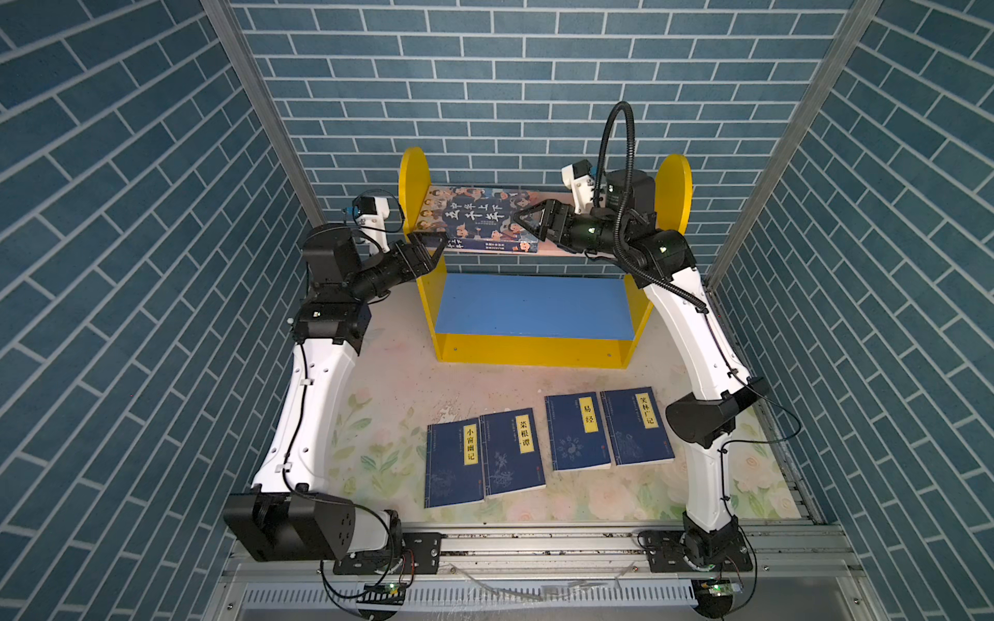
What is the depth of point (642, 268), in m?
0.531
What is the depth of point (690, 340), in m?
0.519
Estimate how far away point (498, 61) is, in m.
0.798
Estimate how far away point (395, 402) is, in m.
0.972
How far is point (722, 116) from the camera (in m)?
0.886
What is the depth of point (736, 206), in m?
1.080
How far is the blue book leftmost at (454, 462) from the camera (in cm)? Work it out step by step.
Edges: (424, 464), (483, 461)
Real size ≈ 13.4 cm
Size in pixels = sqrt((483 - 424)^2 + (464 - 461)^2) = 59 px
Focal length ≈ 380 px
Distance = focal length * real size / size in pixels = 380 * 13.4 / 59 = 86.3 cm
